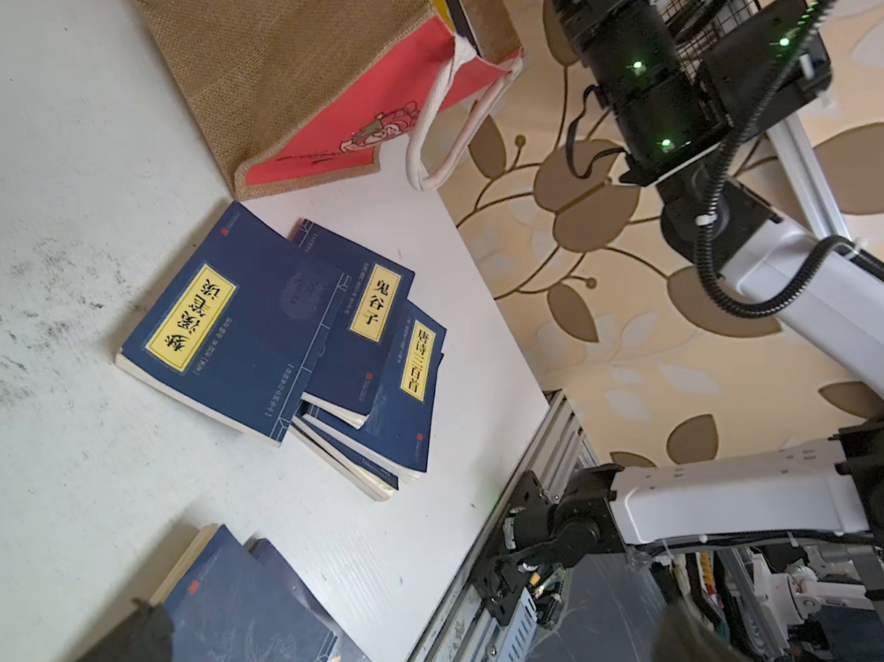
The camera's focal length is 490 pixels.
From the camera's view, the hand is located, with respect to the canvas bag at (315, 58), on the right.
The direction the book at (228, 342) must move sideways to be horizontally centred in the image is right.
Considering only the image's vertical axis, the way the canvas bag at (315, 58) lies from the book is up.
